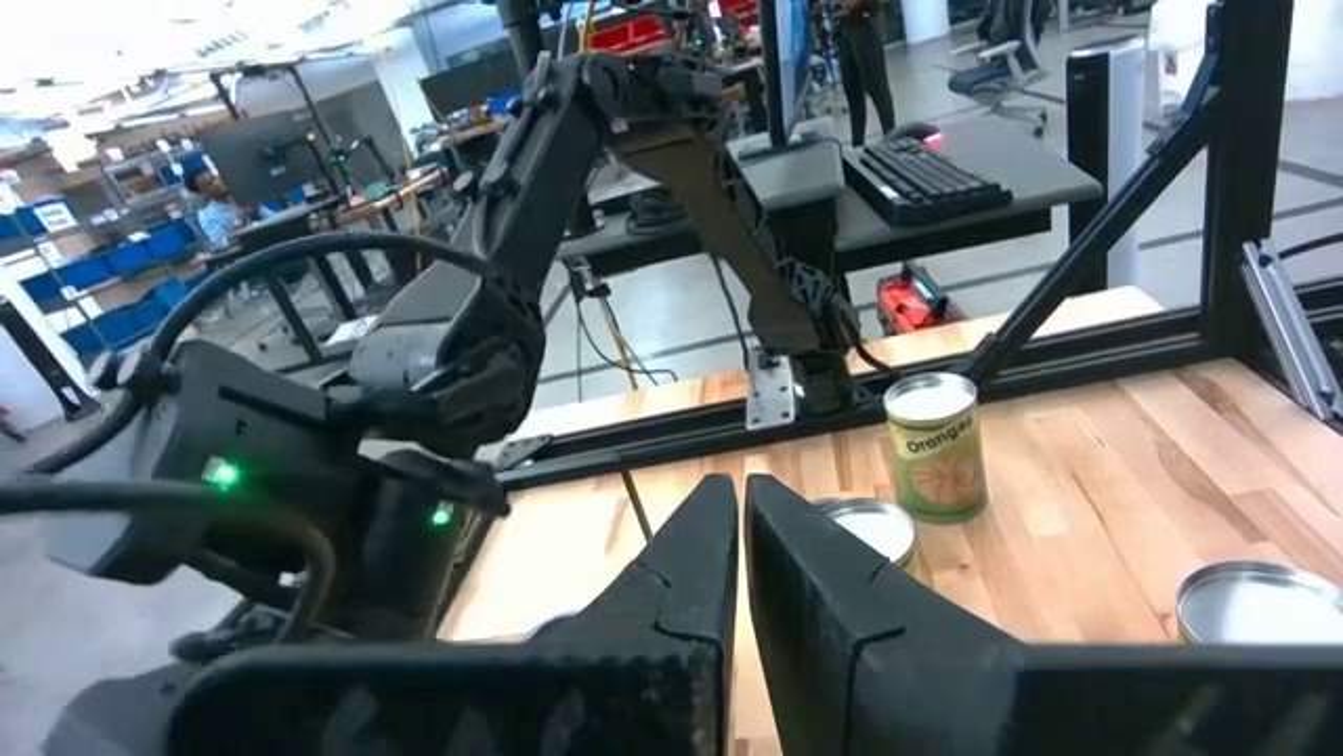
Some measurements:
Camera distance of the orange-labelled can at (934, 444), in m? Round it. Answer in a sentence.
The depth of the orange-labelled can at (934, 444) is 0.50 metres.

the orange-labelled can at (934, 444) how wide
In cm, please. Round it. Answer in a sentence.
The real-world width of the orange-labelled can at (934, 444) is close to 7 centimetres.

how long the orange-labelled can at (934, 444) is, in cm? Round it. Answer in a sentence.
Judging from the image, the orange-labelled can at (934, 444) is about 11 centimetres long.

